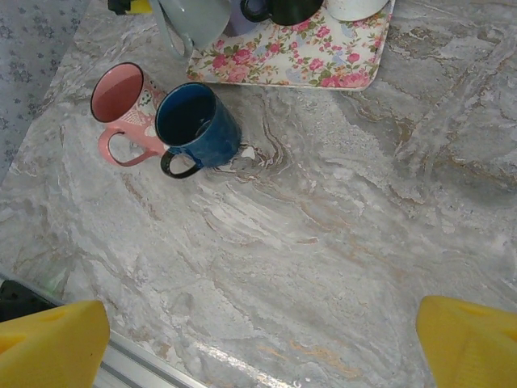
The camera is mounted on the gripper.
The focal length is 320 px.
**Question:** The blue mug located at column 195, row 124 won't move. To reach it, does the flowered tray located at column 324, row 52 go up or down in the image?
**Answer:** down

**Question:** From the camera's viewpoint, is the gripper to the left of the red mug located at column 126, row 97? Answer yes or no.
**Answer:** no

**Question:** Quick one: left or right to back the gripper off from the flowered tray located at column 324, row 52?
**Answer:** left

